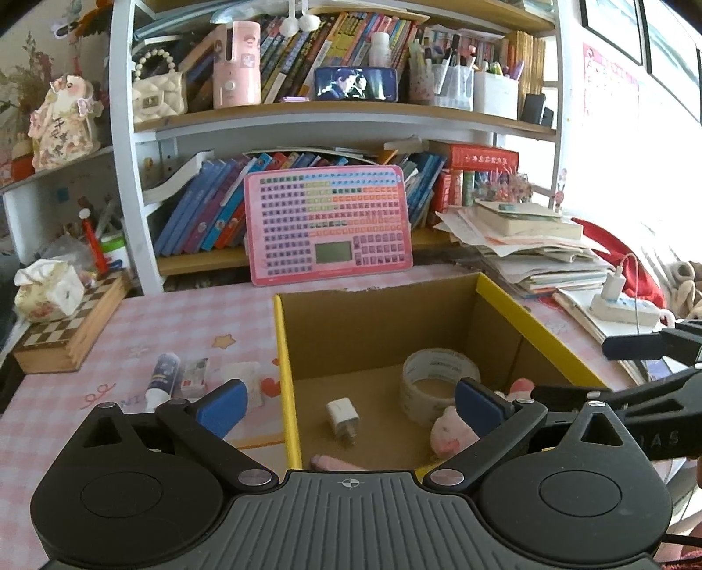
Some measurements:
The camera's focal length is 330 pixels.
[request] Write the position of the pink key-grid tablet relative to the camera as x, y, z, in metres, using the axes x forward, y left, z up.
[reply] (0.602, 0.042, 0.140)
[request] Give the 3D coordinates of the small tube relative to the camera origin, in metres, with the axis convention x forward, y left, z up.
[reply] (0.325, 0.218, -0.088)
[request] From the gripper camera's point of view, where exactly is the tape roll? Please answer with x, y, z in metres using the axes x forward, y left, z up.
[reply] (0.298, -0.062, -0.087)
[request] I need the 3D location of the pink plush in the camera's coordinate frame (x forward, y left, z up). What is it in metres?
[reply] (0.250, -0.082, -0.108)
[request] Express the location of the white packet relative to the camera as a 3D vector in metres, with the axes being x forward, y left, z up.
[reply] (0.343, 0.109, -0.082)
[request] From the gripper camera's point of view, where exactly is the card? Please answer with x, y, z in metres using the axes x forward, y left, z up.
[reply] (0.352, 0.188, -0.089)
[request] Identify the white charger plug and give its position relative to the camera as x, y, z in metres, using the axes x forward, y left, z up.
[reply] (0.297, 0.009, -0.105)
